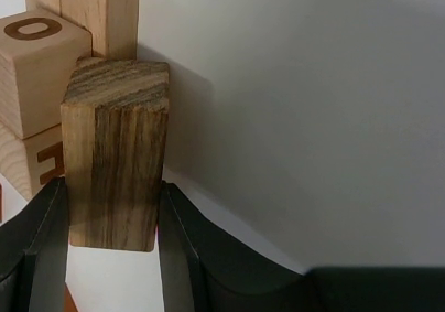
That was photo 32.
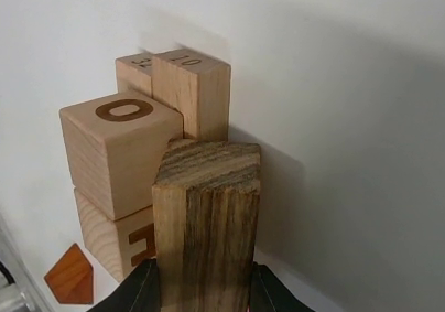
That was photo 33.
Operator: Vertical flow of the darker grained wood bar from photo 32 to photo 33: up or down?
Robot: Down
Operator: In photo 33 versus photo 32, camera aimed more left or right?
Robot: Left
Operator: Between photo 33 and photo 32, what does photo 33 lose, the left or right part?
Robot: Right
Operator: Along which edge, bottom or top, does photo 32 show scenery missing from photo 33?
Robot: Bottom
